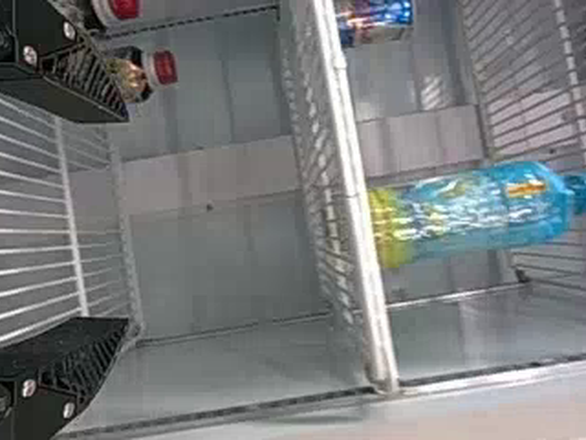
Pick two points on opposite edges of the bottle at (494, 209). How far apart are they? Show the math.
Real size ≈ 6.3 cm
Edges: (488, 169), (501, 248)
Size in pixels = √((501 - 488)² + (248 - 169)²) = 80 px
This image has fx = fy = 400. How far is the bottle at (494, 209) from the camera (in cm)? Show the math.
Depth = focal length × real size / size in pixels = 400 × 6.3 / 80 = 31.5 cm
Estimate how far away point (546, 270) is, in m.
0.510
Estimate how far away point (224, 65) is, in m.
0.628
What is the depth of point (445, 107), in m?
0.610
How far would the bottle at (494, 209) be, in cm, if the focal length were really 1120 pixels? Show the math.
Depth = focal length × real size / size in pixels = 1120 × 6.3 / 80 = 88.2 cm
